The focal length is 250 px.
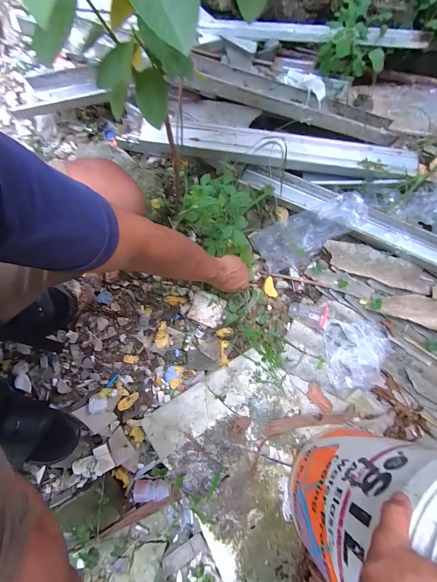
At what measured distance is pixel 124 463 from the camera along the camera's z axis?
55.0cm

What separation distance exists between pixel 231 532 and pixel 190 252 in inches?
22.33

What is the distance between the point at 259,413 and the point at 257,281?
32.8 centimetres

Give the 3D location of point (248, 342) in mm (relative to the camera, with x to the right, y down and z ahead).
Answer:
(76, 133, 642)

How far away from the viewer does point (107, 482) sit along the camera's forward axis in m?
0.54

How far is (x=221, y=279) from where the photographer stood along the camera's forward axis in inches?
20.51

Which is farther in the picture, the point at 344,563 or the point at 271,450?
the point at 271,450

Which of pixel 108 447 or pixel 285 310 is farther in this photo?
pixel 285 310

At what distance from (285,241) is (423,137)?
0.48 m

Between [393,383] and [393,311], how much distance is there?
172mm

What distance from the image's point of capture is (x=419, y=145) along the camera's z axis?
72.0cm

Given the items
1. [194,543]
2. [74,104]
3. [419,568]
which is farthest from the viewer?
[74,104]

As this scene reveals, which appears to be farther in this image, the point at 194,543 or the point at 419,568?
the point at 194,543

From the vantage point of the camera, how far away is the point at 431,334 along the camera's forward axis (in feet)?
2.04

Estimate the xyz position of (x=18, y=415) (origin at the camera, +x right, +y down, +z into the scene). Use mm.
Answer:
(-396, 248, 485)

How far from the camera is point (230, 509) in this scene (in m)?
0.52

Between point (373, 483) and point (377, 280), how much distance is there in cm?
47.3

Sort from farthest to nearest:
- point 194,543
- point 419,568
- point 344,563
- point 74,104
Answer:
point 74,104
point 194,543
point 344,563
point 419,568

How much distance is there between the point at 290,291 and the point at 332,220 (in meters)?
0.20

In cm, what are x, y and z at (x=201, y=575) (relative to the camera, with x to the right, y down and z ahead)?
(-3.4, 56.3, 48.2)

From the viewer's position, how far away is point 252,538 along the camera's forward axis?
1.663 ft

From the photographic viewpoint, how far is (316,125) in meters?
0.66

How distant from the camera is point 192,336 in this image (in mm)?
654
